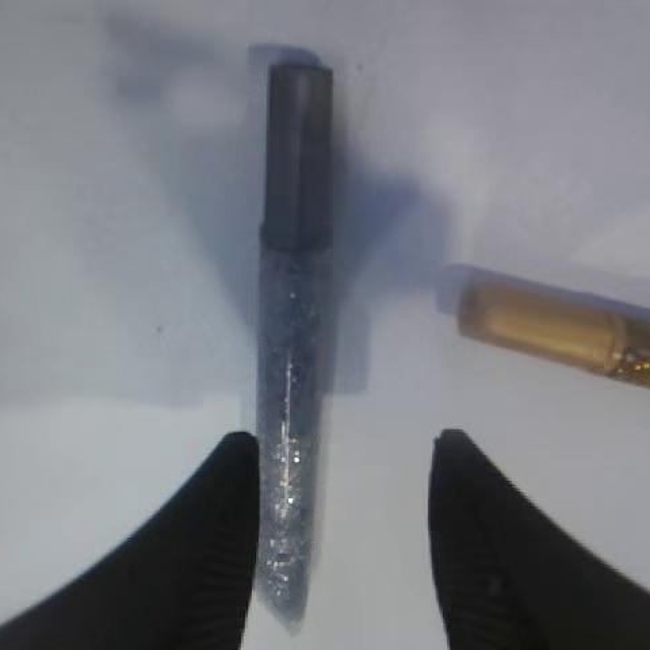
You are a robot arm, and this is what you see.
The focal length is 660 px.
how much to nudge the hand left or right for the silver glue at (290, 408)
Report lengths in centimetres. Round it. Don't use digits.

Left: one centimetre

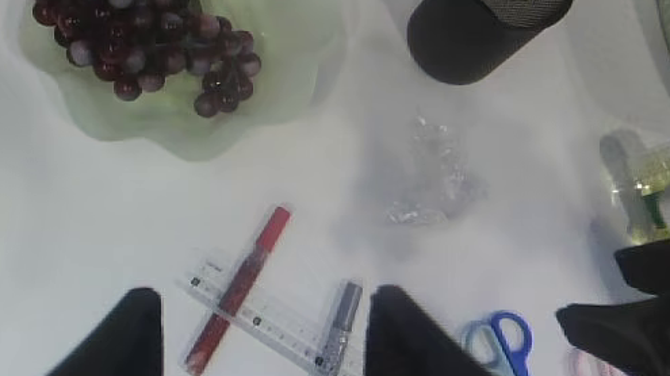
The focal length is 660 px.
how much to nudge the hand left or right for the pen holder at (493, 3)
Report lengths in centimetres. Round it. Don't use digits.

Right: seventeen centimetres

